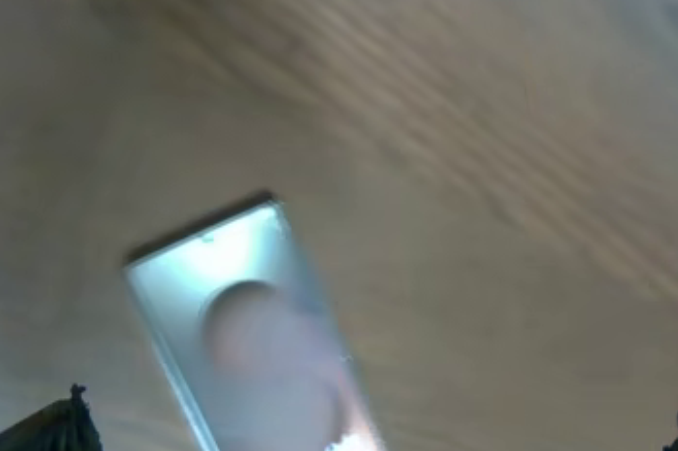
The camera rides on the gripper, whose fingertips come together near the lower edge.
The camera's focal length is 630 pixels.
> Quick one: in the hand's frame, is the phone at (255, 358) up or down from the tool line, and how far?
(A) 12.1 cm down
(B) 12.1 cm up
A
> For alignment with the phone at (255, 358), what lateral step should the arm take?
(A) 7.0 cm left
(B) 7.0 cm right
A
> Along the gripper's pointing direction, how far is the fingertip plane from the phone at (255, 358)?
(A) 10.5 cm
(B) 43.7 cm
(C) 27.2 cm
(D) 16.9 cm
D
